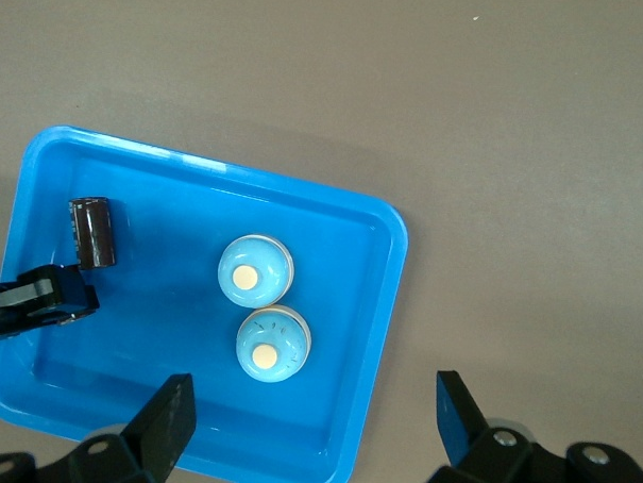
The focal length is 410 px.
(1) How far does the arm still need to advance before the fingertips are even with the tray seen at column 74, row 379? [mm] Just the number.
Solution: 209
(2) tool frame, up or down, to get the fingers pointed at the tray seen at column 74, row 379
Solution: down
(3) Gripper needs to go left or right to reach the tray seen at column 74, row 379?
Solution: left
